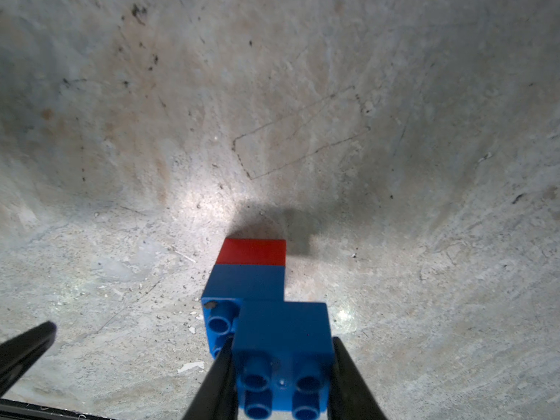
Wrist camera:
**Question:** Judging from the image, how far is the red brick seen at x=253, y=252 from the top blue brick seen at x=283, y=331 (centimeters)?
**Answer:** 4.2 centimeters

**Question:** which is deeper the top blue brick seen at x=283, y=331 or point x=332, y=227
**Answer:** point x=332, y=227

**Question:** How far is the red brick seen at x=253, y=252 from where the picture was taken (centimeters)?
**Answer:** 12.0 centimeters

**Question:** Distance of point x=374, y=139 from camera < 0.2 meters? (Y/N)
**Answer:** Y

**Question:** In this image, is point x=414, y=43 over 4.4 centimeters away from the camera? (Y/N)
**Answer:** Y

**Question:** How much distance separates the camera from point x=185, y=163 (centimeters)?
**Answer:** 11.1 centimeters

